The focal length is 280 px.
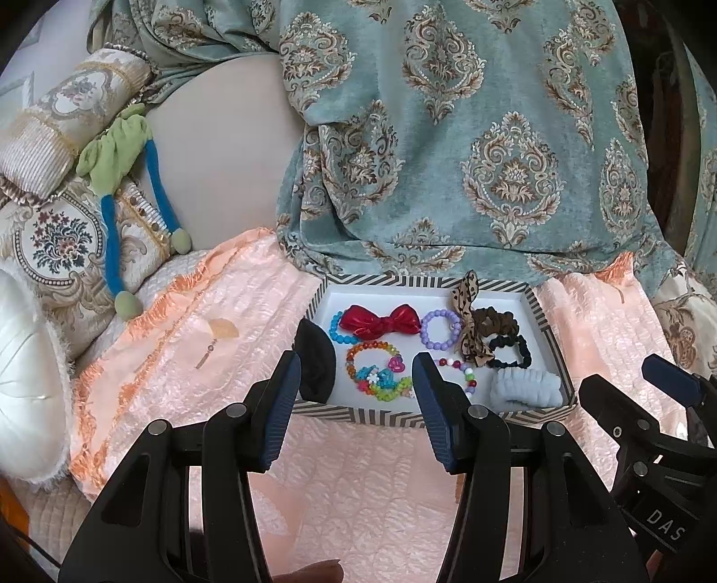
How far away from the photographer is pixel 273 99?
47.1cm

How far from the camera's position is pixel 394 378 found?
1.021ft

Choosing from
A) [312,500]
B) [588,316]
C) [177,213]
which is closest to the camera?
[312,500]

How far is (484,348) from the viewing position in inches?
11.74

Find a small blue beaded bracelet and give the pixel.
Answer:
(334,330)

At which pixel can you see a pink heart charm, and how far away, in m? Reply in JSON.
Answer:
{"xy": [398, 365], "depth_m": 0.320}

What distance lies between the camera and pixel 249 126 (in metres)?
0.510

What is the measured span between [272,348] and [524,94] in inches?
24.50

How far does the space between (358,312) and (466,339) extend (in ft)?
0.491

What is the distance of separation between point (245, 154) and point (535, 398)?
27.41 inches

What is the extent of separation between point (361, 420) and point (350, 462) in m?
0.045

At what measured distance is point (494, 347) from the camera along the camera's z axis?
317 mm

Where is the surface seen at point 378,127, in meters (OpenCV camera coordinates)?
(0.047, -0.328, 0.472)

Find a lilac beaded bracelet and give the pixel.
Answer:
(437, 330)

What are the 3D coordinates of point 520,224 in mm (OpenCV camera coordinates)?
(316, -133, 451)

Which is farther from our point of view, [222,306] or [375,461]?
[222,306]

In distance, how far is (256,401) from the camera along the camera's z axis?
8.2 cm

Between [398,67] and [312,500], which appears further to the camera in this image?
[398,67]

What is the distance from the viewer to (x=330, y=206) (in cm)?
51.5

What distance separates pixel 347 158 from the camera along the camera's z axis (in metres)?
0.484

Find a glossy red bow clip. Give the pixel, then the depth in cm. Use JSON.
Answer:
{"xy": [381, 321], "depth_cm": 36.3}
